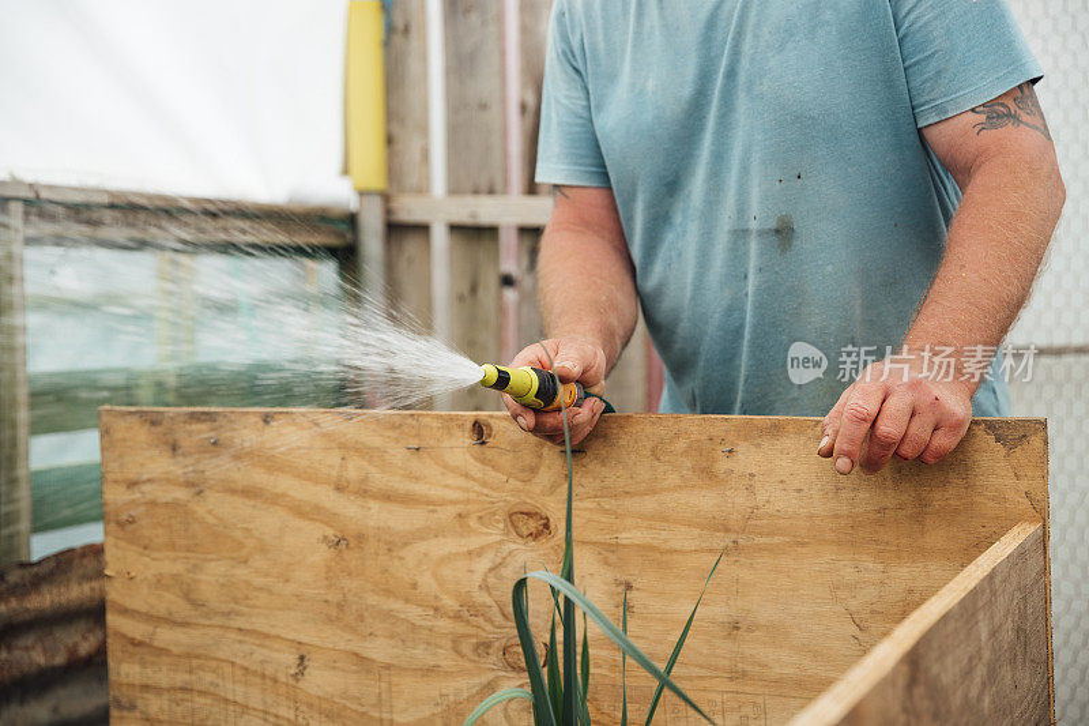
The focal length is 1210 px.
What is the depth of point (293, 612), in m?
1.61
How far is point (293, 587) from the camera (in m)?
1.62
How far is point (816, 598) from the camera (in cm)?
136.2
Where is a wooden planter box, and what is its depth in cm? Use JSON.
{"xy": [652, 518], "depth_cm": 145.2}
